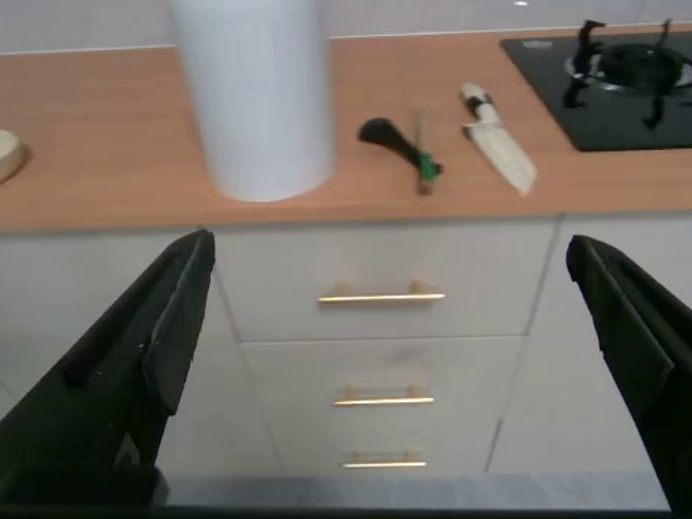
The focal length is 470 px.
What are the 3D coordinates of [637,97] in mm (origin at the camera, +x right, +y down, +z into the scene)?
(351, -196, 553)

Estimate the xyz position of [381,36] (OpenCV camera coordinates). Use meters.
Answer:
(0.060, -0.379, 0.797)

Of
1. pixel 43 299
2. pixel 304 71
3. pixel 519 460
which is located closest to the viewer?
pixel 304 71

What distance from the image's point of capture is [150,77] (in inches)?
28.11

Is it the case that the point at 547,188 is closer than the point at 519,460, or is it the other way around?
the point at 547,188

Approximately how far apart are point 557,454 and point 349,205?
1.982 feet

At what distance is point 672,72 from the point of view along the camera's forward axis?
569 mm

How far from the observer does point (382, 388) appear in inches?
24.94

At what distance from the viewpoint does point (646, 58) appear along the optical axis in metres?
0.60

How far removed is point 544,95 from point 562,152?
5.15 inches

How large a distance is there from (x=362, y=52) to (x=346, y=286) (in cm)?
42.5

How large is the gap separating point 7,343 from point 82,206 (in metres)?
0.28

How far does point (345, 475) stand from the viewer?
83.5 cm

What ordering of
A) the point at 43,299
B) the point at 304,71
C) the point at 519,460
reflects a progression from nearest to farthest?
1. the point at 304,71
2. the point at 43,299
3. the point at 519,460

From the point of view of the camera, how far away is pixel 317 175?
1.452 feet

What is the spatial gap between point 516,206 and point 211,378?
44.5 centimetres

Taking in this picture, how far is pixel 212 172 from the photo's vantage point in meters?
0.43

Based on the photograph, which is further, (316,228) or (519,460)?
(519,460)

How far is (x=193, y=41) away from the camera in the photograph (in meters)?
0.35

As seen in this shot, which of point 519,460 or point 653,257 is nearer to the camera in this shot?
point 653,257

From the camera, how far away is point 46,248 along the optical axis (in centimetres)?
48.4

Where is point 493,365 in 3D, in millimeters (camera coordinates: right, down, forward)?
(189, 135, 597)

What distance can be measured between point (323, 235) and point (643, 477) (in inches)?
30.43
